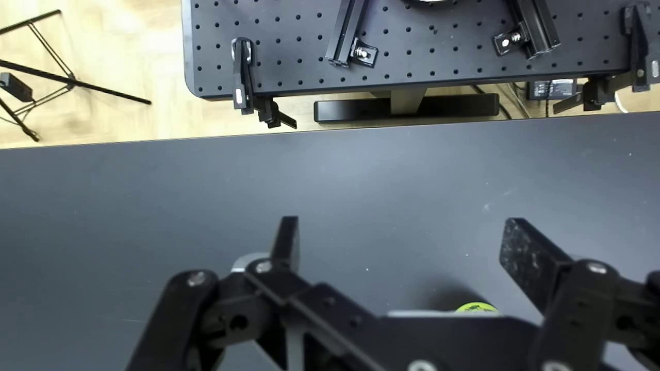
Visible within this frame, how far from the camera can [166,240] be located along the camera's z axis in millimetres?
617

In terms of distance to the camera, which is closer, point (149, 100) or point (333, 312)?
point (333, 312)

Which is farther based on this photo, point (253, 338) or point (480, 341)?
point (253, 338)

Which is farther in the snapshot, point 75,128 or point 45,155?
point 75,128

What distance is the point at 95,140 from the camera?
149.4cm

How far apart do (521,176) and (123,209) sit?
618 millimetres

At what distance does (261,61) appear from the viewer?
54.3cm

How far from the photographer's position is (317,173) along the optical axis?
22.49 inches

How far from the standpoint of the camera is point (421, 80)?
1.678 ft

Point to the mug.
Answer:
(477, 307)

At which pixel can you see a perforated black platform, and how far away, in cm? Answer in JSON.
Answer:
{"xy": [433, 52], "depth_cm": 50.8}

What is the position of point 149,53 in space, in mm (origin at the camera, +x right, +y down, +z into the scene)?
(-695, -510, 1441)

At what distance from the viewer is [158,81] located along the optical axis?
143.9 centimetres

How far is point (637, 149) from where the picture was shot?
502mm

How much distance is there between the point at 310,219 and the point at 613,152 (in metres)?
0.426

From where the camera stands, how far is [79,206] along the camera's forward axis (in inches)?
25.20

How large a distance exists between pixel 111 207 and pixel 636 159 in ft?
2.576

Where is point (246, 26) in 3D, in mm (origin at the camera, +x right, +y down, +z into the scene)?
(-122, -232, 543)

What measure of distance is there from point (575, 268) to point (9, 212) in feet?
2.763
